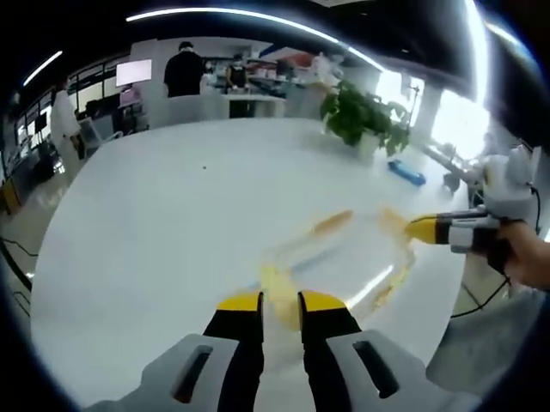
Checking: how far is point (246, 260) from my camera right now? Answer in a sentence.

The camera is separated from point (246, 260) by 9.5 in.

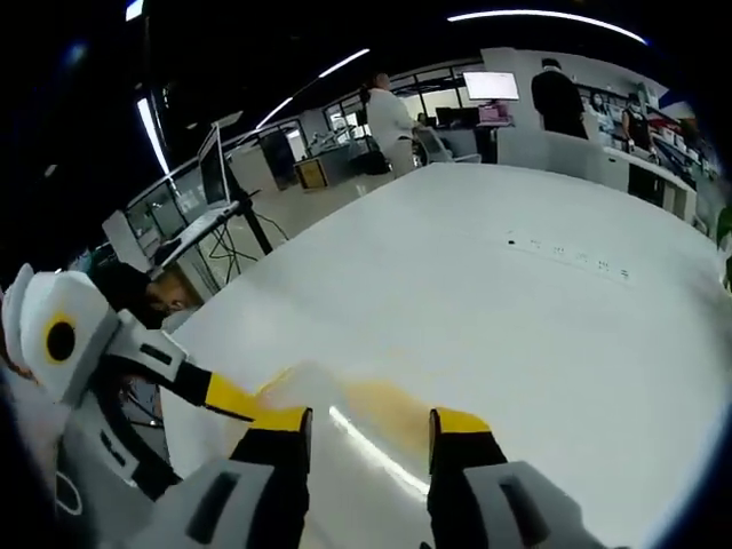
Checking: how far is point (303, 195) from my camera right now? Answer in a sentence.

The camera is separated from point (303, 195) by 163.6 in.

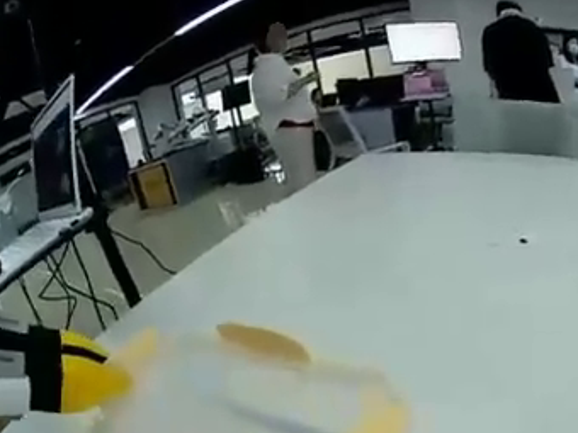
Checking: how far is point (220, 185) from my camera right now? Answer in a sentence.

The camera is separated from point (220, 185) by 184.9 in.

